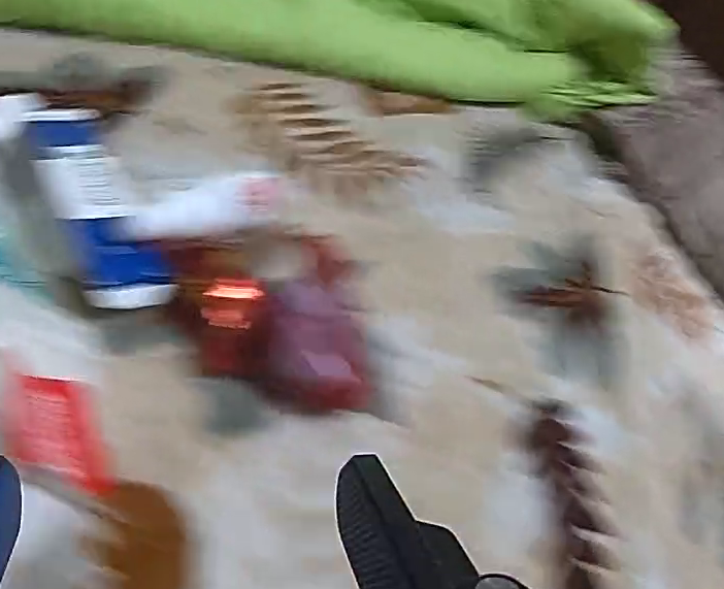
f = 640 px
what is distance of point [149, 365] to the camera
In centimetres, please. Roughly 25 cm.
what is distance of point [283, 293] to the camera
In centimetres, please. Roughly 27 cm.
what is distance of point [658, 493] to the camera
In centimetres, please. Roughly 35 cm.
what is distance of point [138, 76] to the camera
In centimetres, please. Roughly 40 cm.
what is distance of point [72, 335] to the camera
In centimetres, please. Roughly 24 cm.
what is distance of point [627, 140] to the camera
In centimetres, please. Roughly 69 cm.
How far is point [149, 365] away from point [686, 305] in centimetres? Roughly 50 cm.
